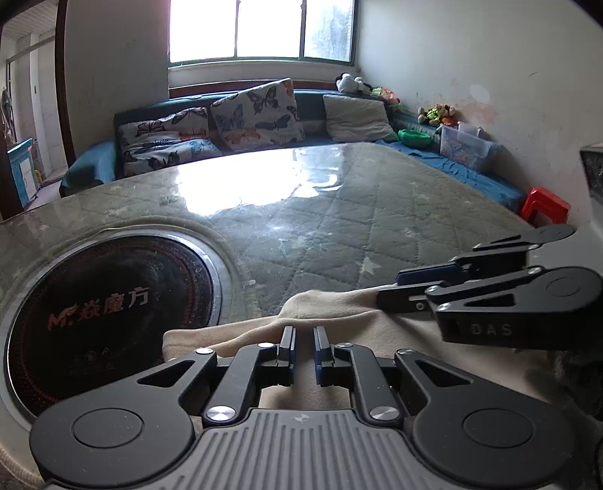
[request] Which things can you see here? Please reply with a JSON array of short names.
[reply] ["black grippers", "cream fabric", "table", "round black cooktop", "sofa", "patterned cushions", "stuffed toys", "clear plastic bin", "green plastic item", "red plastic stool", "window"]
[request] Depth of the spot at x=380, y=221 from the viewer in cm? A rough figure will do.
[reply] 32 centimeters
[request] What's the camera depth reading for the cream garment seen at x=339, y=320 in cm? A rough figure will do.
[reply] 18 centimeters
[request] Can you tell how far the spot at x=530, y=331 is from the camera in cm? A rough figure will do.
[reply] 9 centimeters
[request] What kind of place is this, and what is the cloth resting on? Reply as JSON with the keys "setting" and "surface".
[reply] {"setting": "living room", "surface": "table with a shiny, quilted-pattern cover"}
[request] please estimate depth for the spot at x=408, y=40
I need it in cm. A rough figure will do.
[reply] 187 centimeters
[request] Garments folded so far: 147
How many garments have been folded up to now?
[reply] 147 garments
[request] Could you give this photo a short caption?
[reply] Robot grippers handling cream fabric on a table
